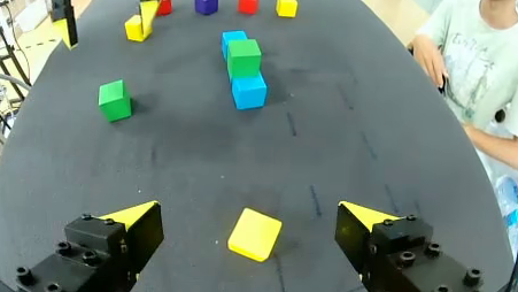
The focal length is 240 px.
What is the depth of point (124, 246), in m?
0.07
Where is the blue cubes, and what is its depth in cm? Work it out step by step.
Location: (248, 93)
Opposite edges: (233, 95), (266, 88)
Apparent size = sqrt((266 - 233)^2 + (95 - 88)^2) = 34 px
Real size: about 3.4 cm
Distance = focal length * real size / apparent size = 240 * 3.4 / 34 = 24.0 cm
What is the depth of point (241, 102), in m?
0.26
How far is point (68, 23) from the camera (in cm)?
18.5
